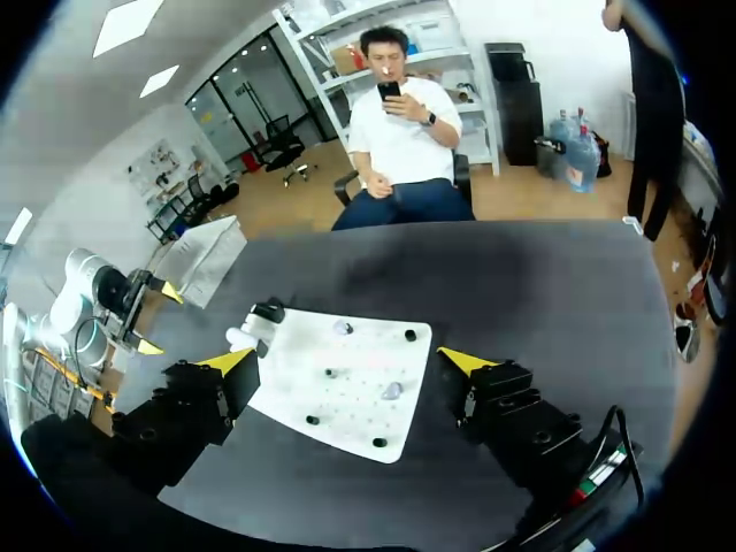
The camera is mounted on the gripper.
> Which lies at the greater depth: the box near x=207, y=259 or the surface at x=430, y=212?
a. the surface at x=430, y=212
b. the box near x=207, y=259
a
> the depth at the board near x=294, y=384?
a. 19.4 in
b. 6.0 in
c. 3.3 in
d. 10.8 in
d
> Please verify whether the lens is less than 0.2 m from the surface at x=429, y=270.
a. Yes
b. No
b
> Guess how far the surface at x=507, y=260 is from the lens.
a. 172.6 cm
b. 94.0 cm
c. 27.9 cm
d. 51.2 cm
c
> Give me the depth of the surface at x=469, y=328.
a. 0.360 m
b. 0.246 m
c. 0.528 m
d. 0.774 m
b
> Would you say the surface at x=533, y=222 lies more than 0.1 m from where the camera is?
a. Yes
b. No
a
